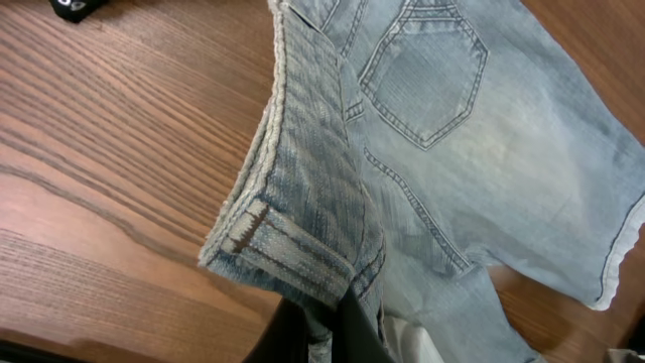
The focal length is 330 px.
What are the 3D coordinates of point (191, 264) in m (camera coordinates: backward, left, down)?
(-0.285, 0.115, 0.072)

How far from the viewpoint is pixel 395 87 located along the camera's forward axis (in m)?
0.306

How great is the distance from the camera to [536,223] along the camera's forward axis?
1.214 ft

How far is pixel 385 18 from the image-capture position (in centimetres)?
28.9

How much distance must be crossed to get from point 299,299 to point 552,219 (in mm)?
401

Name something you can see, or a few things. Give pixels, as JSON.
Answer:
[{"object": "waistband", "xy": [292, 217]}]

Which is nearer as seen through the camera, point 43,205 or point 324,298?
point 324,298

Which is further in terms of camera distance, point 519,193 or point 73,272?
point 519,193

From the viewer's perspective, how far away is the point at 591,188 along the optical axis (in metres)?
0.385

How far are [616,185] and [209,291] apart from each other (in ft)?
1.573

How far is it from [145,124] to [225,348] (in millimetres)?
214

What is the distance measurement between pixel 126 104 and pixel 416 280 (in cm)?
31.0

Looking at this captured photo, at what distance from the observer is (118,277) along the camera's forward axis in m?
0.271

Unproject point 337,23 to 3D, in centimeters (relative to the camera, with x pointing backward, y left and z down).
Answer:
(-27.7, -1.1, -13.5)

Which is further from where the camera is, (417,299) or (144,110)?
(417,299)

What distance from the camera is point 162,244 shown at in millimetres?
276

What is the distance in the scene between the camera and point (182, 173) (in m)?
0.270

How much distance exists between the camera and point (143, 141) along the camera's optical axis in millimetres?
258
